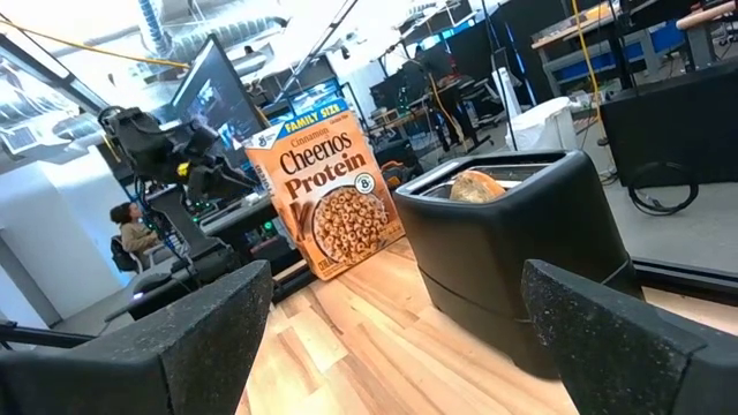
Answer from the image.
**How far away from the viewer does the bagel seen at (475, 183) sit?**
0.338 meters.

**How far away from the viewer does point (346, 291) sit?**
0.654 meters.

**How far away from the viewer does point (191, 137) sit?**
0.630 meters.

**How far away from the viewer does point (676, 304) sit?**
0.332 meters.

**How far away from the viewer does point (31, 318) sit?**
5.038 meters.

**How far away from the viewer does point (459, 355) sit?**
0.385 meters.

